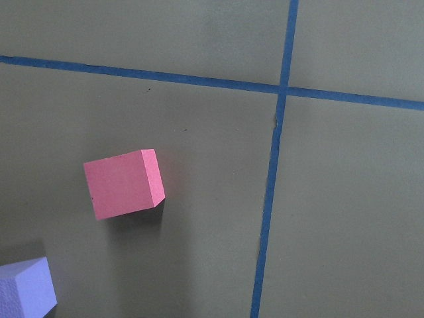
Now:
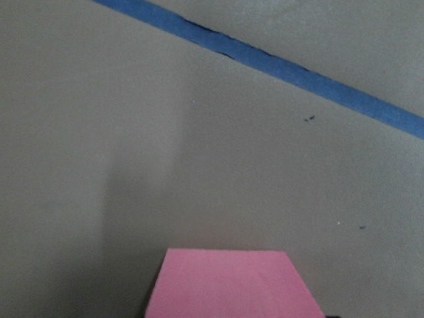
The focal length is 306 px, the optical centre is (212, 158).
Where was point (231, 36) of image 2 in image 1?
[107, 66]
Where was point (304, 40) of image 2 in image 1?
[137, 58]
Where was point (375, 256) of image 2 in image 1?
[195, 140]
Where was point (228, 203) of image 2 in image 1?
[125, 134]
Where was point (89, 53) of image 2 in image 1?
[52, 89]
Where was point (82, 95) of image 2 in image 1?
[54, 106]
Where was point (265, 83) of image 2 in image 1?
[126, 80]
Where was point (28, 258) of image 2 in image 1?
[48, 181]
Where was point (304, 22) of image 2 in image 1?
[134, 51]
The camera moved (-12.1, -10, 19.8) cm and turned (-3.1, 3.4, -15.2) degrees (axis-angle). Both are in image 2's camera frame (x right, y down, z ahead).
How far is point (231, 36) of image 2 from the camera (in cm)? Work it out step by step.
In image 1: (107, 66)
Lens distortion: small
Without the rotation = (107, 66) rotated by (3.1, -3.4, 15.2) degrees = (116, 18)
Disparity in x = 116 - 231 = -115 px
Pixels from centre = 116 - 212 = -96 px
Depth = (focal length * move right - pixels from centre * move ahead) / disparity = (306 * (-12.1) - (-96) * 19.8) / (-115) = (-3702.6 - (-1900.8)) / (-115) = -1801.8 / (-115) = 15.7 cm
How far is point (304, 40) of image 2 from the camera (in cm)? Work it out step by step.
In image 1: (137, 58)
Lens distortion: small
Without the rotation = (137, 58) rotated by (3.1, -3.4, 15.2) degrees = (148, 19)
Disparity in x = 148 - 304 = -156 px
Pixels from centre = 148 - 212 = -64 px
Depth = (focal length * move right - pixels from centre * move ahead) / disparity = (306 * (-12.1) - (-64) * 19.8) / (-156) = (-3702.6 - (-1267.2)) / (-156) = -2435.4 / (-156) = 15.6 cm
